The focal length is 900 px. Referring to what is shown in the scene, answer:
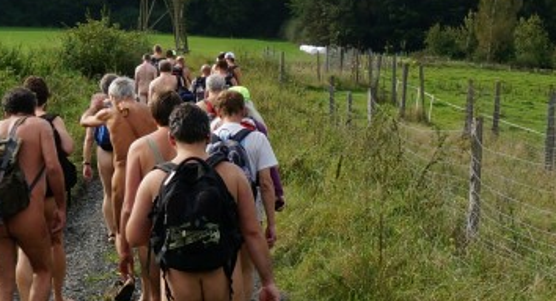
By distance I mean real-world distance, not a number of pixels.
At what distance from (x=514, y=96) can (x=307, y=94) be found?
881cm

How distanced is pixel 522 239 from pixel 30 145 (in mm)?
4424

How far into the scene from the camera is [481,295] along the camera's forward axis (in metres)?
6.33

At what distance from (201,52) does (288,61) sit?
12.1m

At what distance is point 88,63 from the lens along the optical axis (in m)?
31.7

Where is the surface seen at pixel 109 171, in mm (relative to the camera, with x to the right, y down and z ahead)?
(-1499, 194, 8256)

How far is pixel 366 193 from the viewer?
9459 mm

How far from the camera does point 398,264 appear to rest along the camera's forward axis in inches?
284

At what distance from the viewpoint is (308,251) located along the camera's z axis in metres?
8.69

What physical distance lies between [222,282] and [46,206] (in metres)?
2.65

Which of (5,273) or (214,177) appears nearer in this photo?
(214,177)

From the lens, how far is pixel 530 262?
22.9 ft

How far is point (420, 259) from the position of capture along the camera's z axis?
740cm

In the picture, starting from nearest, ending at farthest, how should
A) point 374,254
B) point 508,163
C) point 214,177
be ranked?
point 214,177, point 374,254, point 508,163

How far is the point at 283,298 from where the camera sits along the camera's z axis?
786 cm

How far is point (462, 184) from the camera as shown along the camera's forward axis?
10.4 m

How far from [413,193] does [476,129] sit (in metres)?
1.23

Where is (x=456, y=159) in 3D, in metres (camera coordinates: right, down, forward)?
(2.57, 0.12, 12.79)

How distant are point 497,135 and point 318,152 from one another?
3367mm

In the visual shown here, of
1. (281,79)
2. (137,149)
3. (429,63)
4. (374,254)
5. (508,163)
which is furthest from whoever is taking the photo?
(429,63)

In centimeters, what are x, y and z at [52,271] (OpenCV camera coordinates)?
(-171, 93, 705)

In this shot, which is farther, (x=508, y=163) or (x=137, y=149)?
(x=508, y=163)

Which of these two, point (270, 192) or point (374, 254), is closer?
point (270, 192)
